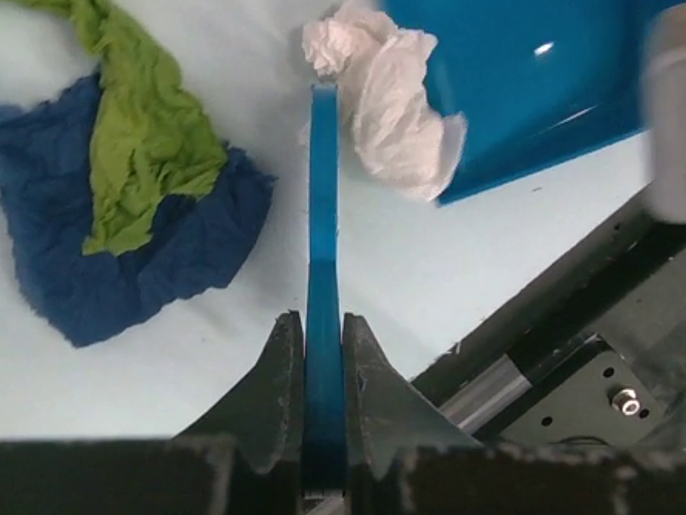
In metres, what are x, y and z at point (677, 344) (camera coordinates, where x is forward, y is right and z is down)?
(0.319, 0.176, 0.046)

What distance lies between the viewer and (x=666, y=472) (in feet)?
0.133

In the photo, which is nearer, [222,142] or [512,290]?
[222,142]

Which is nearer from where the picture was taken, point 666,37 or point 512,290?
point 666,37

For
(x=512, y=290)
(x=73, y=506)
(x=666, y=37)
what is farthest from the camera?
(x=512, y=290)

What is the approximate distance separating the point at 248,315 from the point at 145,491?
23.5 cm

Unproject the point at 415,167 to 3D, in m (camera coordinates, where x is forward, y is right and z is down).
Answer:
(0.233, 0.028, -0.035)

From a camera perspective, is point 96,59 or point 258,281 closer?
point 96,59

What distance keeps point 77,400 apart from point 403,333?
0.504 ft

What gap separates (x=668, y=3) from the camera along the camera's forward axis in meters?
0.232

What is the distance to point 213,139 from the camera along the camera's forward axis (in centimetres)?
23.0

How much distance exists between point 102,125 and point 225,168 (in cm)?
4.8

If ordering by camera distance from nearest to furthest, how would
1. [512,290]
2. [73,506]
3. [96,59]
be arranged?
1. [73,506]
2. [96,59]
3. [512,290]

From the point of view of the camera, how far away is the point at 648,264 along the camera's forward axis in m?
0.303

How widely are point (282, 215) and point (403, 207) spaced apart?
52 millimetres

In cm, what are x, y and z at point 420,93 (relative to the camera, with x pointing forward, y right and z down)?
(22.4, 2.9, -6.1)

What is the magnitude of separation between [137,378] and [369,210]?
0.130 m

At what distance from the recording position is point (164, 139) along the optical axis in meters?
0.228

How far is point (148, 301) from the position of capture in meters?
0.254

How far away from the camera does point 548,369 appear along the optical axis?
1.025ft

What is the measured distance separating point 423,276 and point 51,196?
6.31 inches

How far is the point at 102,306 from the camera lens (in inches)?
9.89

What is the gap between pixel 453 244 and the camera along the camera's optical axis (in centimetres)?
27.5
